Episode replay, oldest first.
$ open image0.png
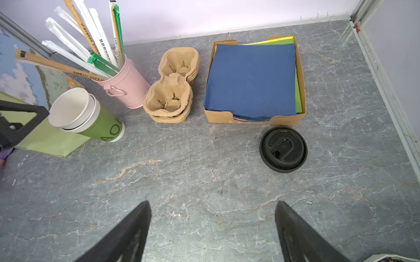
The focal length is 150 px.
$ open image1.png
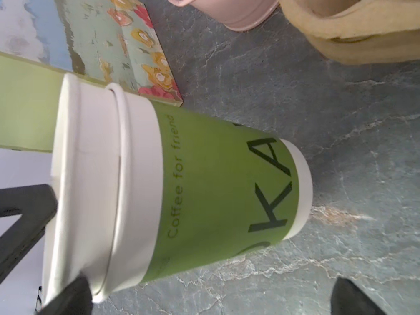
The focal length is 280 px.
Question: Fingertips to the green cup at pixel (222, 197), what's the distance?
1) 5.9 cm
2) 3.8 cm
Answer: 2

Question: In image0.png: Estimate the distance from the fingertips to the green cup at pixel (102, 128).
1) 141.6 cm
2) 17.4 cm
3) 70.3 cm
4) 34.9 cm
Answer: 4

